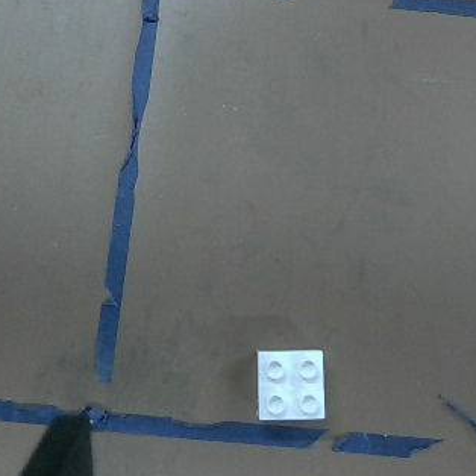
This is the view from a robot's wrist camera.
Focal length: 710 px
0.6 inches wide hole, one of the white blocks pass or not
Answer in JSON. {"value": false}
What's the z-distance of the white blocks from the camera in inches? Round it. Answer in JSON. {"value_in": 13}
